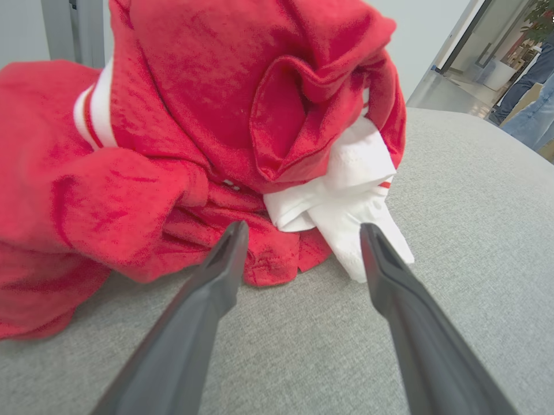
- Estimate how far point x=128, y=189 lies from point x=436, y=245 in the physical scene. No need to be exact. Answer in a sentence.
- distance from point x=436, y=245 to point x=128, y=189 is roughly 0.24 m
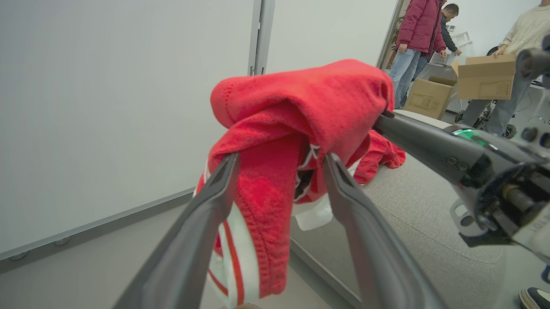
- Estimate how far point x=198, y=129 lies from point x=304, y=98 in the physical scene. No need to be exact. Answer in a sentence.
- distance from point x=304, y=98 to point x=198, y=129 is roughly 0.63 m
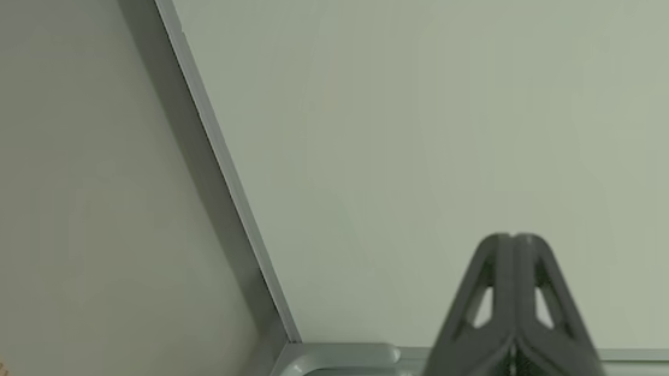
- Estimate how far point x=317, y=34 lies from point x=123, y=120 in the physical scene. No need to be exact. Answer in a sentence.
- distance from point x=123, y=120 to point x=317, y=34 is roughly 0.25 m
